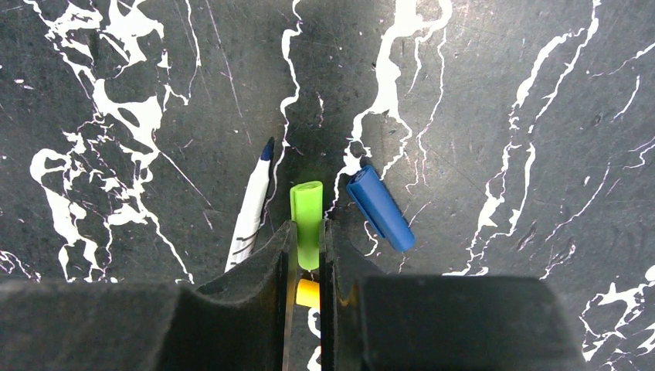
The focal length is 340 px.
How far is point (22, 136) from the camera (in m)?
0.142
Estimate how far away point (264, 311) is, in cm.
6.3
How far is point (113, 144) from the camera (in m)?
0.141
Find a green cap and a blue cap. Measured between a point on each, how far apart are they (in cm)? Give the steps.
Green cap: pixel (306, 192), depth: about 13.7 cm
Blue cap: pixel (367, 189), depth: about 13.8 cm
Gap across the image: about 2.5 cm
Depth gap = 13.8 - 13.7 = 0.1 cm
Distance = sqrt(gap across the image^2 + depth gap^2) = sqrt(2.5^2 + 0.1^2) = 2.5 cm
